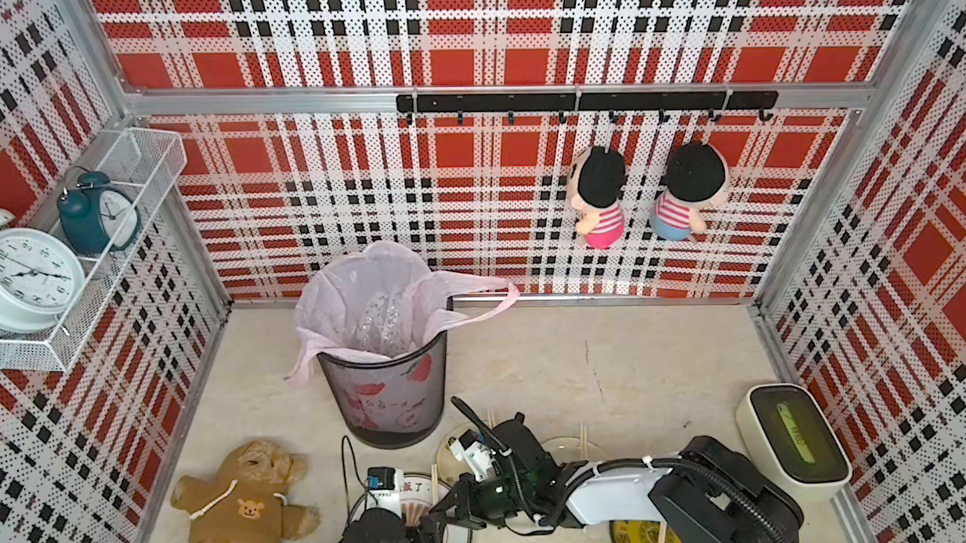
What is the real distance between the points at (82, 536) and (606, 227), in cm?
95.5
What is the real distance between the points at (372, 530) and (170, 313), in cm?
69.2
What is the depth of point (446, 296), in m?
0.87
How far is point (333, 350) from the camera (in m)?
0.81
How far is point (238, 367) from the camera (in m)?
1.15
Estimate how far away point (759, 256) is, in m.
1.20
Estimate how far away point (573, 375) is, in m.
1.12
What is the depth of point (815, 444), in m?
0.95
